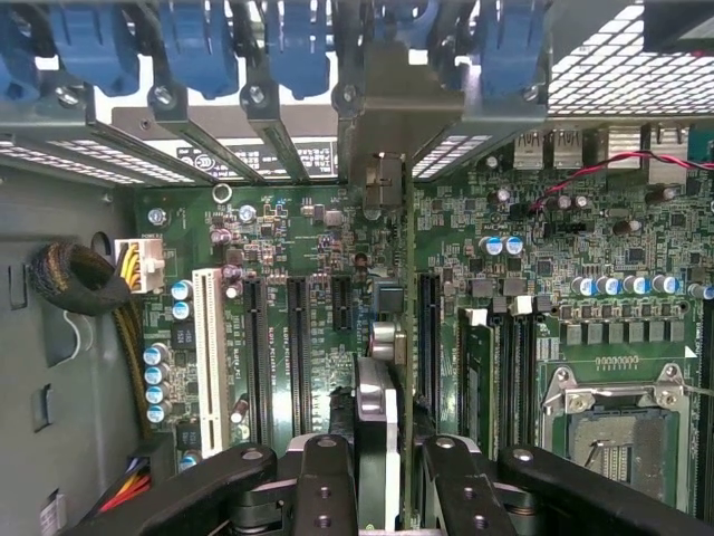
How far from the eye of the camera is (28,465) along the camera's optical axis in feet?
0.466

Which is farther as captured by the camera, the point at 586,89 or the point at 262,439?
the point at 262,439

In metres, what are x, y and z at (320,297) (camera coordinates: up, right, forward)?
(-0.012, -0.017, 0.209)

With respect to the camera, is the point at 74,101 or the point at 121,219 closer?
the point at 74,101

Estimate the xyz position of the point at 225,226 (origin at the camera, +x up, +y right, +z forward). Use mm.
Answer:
(22, -61, 205)

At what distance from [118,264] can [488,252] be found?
16.0cm

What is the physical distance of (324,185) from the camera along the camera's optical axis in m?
0.205

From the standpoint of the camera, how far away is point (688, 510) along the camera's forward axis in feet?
0.729

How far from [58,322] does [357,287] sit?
4.76 inches

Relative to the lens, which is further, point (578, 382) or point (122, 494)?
point (578, 382)

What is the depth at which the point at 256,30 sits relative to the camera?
8.8cm

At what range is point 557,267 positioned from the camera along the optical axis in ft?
0.695

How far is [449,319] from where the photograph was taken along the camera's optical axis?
21.1cm

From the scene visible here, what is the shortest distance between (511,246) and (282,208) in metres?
0.108

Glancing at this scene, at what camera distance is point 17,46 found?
0.085 m

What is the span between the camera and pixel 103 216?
0.187 metres

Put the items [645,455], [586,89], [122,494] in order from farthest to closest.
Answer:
[645,455], [122,494], [586,89]

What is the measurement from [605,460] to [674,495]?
0.137 ft

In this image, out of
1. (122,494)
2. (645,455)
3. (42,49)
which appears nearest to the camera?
(42,49)

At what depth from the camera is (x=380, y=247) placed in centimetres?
20.9

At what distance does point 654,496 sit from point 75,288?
10.96 inches

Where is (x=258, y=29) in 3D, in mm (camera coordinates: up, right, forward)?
(49, -20, 88)

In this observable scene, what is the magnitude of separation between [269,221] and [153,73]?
0.115 meters
